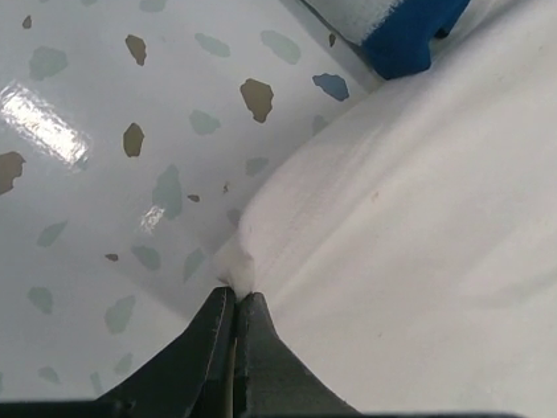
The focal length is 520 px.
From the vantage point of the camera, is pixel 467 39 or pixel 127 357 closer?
pixel 127 357

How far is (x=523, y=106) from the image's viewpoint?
0.271m

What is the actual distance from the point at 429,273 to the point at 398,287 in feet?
0.062

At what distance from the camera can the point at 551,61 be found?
273mm

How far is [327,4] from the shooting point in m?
0.219

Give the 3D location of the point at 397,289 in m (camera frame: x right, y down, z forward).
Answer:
(0.058, 0.039, 0.253)

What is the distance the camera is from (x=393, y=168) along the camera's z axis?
0.763 ft

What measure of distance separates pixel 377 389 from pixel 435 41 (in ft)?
0.558

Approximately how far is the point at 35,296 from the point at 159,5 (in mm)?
130

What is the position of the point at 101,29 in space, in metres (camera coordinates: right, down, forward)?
(-0.072, -0.073, 0.209)

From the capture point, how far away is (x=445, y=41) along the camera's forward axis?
24.5 cm

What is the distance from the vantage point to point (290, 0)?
9.39 inches

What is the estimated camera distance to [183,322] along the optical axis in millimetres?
220

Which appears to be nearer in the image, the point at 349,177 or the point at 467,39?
the point at 349,177

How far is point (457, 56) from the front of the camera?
23.6cm

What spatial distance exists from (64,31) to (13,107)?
1.44 inches

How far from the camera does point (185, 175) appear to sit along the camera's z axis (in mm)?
221

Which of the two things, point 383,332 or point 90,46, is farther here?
point 383,332

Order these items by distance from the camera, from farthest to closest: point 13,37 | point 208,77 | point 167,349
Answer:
point 208,77, point 13,37, point 167,349

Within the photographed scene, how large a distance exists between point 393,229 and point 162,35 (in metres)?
0.136

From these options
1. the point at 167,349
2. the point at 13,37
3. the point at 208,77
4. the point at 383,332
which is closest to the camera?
the point at 167,349

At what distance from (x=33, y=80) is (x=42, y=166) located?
0.111ft

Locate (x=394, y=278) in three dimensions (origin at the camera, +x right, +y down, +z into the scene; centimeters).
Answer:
(5.6, 3.4, 25.1)
